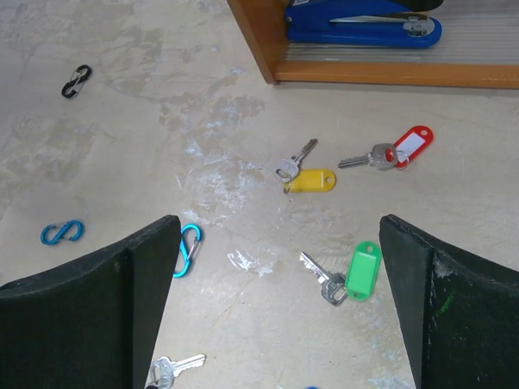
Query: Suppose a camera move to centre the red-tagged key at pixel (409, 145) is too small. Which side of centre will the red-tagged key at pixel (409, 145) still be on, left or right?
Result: right
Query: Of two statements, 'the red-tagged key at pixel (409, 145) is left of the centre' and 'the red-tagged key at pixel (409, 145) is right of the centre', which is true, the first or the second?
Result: the second
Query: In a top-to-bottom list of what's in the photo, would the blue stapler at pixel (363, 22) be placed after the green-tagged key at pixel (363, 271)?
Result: no
